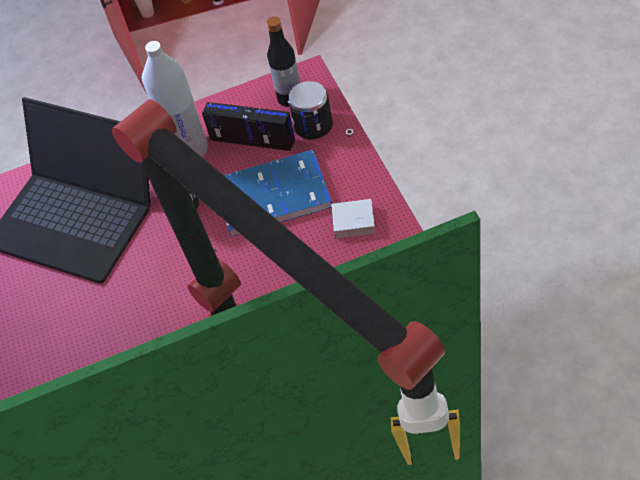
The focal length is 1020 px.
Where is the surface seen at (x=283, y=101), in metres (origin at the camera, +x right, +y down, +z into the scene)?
(-0.083, -0.314, 2.320)

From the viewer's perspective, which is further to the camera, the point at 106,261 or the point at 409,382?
the point at 106,261

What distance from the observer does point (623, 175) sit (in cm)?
321.9

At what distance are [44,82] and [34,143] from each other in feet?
5.458

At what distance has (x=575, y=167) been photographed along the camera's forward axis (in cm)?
326.1

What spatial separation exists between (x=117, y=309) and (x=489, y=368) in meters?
1.227

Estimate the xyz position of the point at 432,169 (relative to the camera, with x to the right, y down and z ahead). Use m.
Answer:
(0.366, -0.229, 3.332)

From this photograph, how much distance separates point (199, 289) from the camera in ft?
6.008

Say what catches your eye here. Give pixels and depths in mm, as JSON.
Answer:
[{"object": "jar", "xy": [310, 110], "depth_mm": 2187}]

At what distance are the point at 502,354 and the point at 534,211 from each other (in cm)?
51.9

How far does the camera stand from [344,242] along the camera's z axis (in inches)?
82.19

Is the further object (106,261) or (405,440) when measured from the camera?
(106,261)

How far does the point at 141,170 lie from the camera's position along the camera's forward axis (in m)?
2.150

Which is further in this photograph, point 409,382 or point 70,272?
point 70,272

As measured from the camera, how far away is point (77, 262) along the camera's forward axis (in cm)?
213.0

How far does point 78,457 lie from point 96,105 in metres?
2.149

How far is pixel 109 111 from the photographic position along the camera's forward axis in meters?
3.679

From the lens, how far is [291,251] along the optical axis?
149.1 cm
